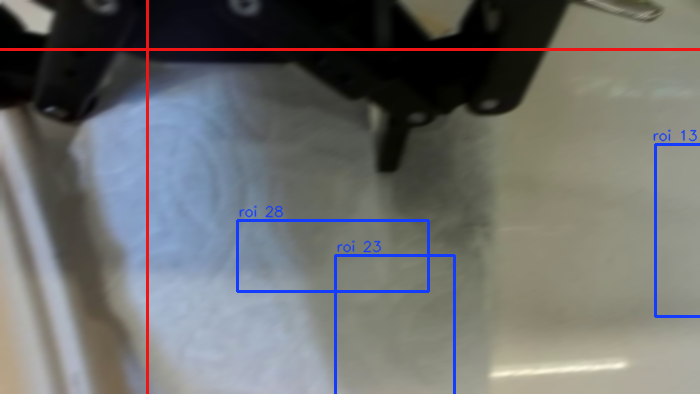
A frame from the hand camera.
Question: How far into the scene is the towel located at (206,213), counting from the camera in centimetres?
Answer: approximately 12.7 cm

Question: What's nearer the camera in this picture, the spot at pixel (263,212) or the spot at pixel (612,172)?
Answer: the spot at pixel (263,212)

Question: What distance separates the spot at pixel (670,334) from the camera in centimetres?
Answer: approximately 13.8 cm

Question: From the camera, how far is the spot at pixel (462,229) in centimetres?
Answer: approximately 15.0 cm

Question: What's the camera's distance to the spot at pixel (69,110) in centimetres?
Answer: approximately 11.2 cm

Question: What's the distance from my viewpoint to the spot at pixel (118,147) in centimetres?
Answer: approximately 12.7 cm

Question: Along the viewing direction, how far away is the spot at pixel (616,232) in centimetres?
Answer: approximately 15.8 cm

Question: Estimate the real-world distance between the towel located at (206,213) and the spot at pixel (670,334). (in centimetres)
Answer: approximately 16.1 cm

